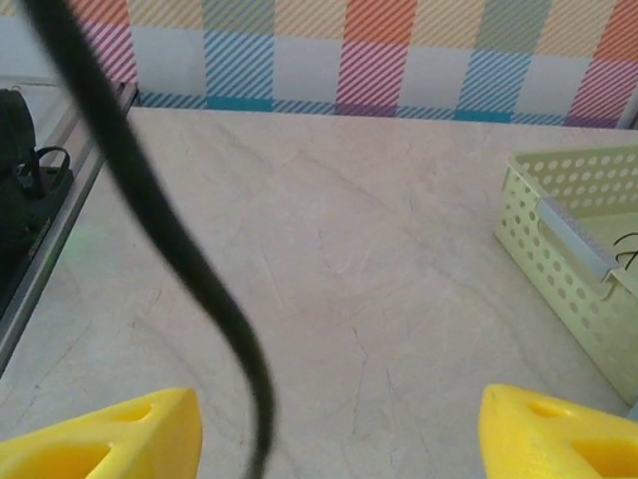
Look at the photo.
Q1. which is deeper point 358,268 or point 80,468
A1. Point 358,268.

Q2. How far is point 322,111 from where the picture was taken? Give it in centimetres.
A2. 69.0 centimetres.

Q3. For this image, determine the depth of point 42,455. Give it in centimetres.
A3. 7.1 centimetres.

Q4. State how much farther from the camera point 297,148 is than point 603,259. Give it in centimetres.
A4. 23.4 centimetres.

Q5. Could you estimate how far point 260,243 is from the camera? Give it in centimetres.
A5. 42.9 centimetres.

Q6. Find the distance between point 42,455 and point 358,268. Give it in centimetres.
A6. 35.1 centimetres.

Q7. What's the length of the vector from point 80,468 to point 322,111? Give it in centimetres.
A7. 65.3 centimetres.

